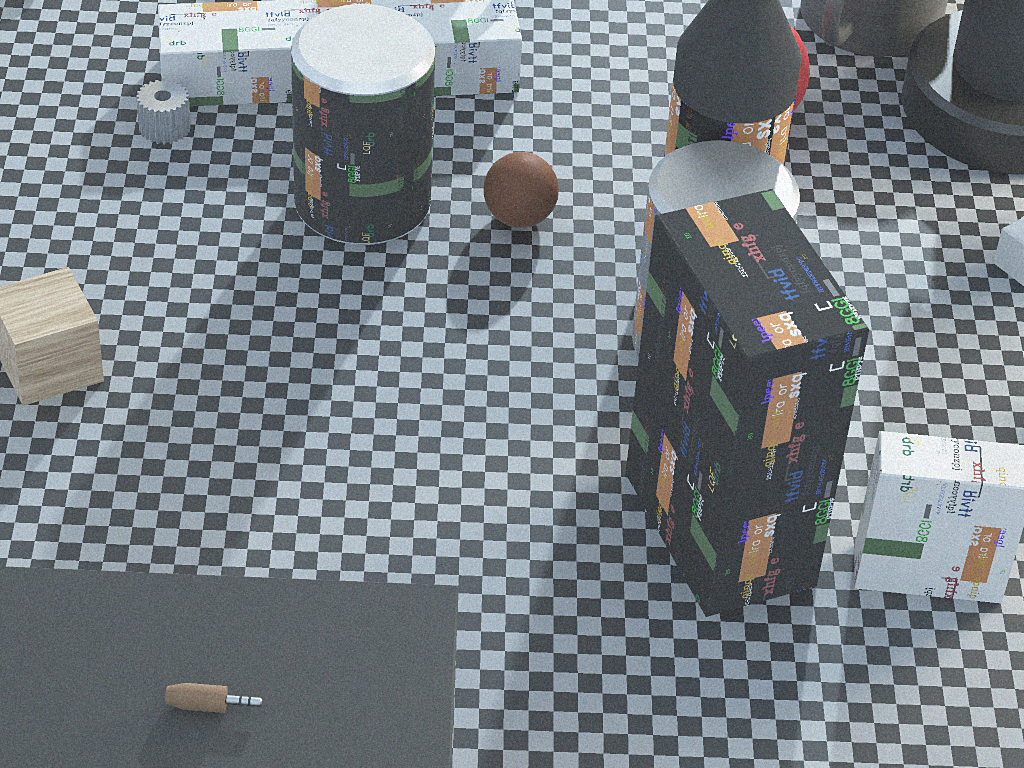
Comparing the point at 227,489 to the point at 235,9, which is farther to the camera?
the point at 235,9

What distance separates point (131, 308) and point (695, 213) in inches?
13.28

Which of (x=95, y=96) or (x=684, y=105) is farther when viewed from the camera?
(x=95, y=96)

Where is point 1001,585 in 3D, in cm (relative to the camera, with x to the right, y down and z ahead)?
(22.9, 9.4, 116.8)

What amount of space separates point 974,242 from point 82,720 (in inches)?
24.20

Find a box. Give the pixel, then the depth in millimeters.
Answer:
(742, 399), 1061 millimeters

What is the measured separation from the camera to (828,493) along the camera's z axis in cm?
113.1

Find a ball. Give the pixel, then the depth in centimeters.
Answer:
(521, 189), 132.1 centimeters

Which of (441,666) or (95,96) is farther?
(95,96)

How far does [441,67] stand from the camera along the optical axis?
55.57 inches

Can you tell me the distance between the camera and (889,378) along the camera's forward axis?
1.281m

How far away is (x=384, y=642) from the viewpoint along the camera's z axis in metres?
0.990

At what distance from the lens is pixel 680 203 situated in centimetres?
120.3

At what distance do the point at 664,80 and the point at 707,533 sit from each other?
39.5 cm

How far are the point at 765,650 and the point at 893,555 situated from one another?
0.246ft

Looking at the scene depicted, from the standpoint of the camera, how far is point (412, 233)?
1.343 meters

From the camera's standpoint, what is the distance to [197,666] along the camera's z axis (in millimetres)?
978

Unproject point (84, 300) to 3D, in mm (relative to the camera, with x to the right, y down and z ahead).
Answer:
(-212, -41, 1234)

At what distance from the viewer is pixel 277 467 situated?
121.8 centimetres
